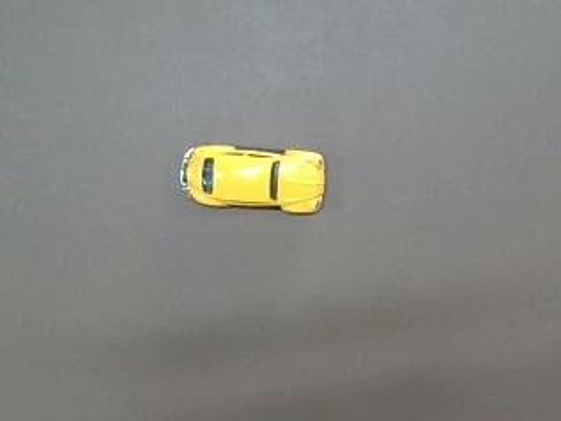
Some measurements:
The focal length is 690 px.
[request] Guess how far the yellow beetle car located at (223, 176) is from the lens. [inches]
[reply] That's 19.9 in.
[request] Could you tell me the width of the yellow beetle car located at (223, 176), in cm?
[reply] Around 4.2 cm across.
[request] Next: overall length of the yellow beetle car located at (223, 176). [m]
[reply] I'd say 0.110 m.
